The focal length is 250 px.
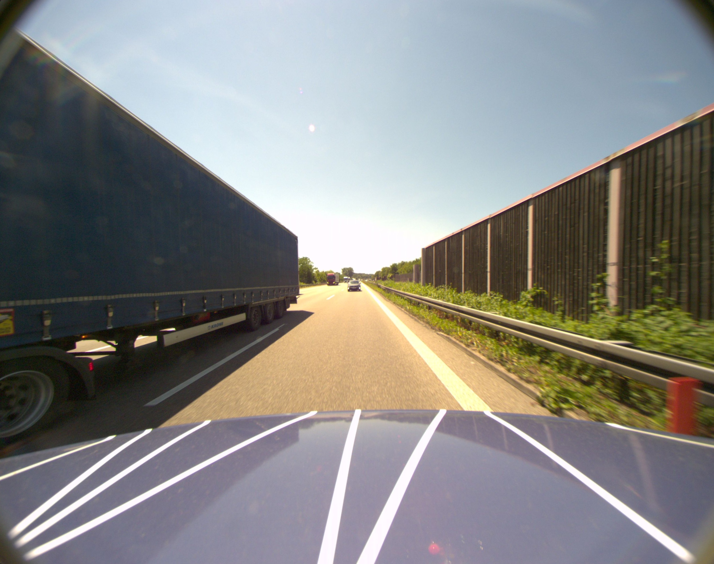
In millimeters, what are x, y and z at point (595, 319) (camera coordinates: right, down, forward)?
(4187, 607, 4434)

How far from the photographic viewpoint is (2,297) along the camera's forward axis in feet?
7.60

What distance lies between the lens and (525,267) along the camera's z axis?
6.27 metres

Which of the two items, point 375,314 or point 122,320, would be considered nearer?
point 122,320

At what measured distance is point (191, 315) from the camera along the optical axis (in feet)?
16.2

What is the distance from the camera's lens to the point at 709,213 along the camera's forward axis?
2.97 m

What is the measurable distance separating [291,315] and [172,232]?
8.10 metres

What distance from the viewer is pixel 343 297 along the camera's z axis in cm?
2381

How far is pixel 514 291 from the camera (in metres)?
6.77

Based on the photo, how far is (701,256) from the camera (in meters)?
3.04

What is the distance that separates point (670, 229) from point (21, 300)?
7.55 metres

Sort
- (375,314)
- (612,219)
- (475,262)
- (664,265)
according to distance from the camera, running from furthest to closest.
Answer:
1. (375,314)
2. (475,262)
3. (612,219)
4. (664,265)

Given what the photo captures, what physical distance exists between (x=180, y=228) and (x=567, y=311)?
7683 mm

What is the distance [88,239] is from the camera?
307 centimetres

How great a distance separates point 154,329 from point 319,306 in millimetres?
11971

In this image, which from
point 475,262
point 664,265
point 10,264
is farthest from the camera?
point 475,262

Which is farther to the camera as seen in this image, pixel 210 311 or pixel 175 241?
pixel 210 311

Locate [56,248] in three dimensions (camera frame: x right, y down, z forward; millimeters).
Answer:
(-3307, -398, 2748)

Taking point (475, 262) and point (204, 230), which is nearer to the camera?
point (204, 230)

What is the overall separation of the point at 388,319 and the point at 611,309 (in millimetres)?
6971

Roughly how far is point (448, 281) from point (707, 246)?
28.8ft

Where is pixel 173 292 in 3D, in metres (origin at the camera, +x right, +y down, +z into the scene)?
(-3.29, 0.14, 4.47)

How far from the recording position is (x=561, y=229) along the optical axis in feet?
16.7
